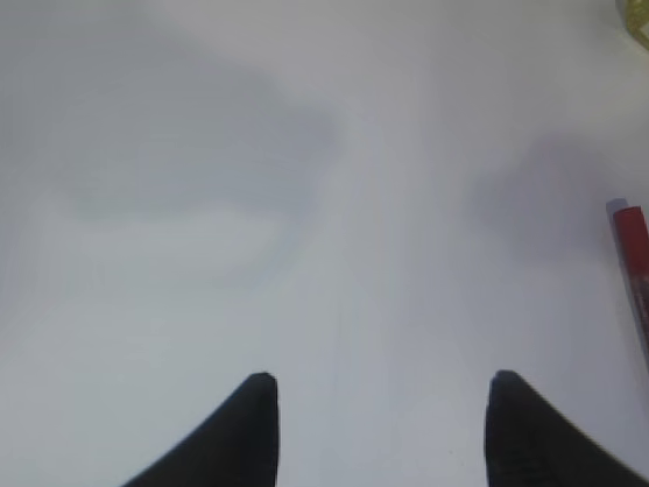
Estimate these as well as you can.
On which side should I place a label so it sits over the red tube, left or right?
right
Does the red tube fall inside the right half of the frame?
yes
